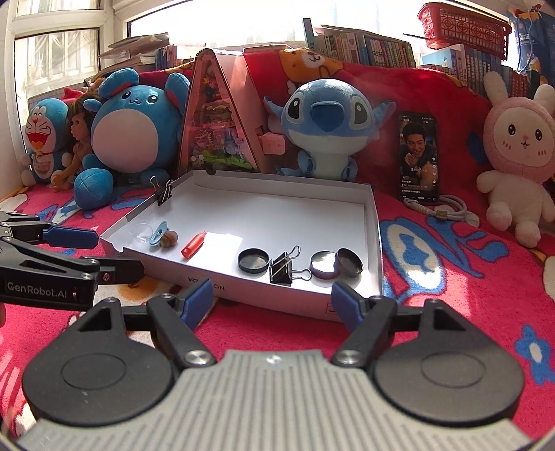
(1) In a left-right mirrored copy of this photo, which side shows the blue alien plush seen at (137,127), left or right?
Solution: Right
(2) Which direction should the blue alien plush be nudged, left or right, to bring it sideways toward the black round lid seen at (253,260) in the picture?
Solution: Right
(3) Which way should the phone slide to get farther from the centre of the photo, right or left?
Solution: Right
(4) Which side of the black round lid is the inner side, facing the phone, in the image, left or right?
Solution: Right
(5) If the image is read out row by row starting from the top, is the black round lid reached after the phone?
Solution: Yes
